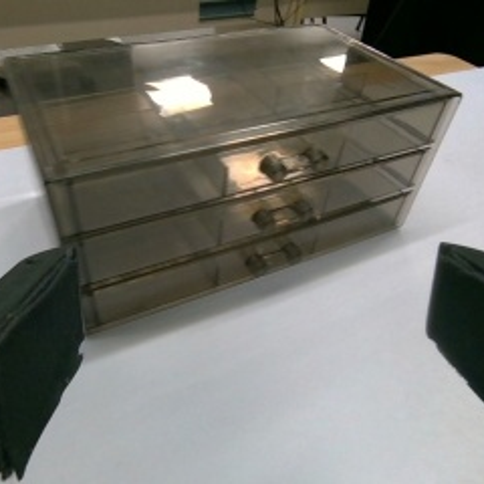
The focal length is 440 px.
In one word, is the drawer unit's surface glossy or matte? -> Glossy
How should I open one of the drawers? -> Pull its front handle gently.
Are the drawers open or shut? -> All the drawers are shut.
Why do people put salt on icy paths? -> To melt the ice.
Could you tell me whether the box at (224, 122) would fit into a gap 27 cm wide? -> yep
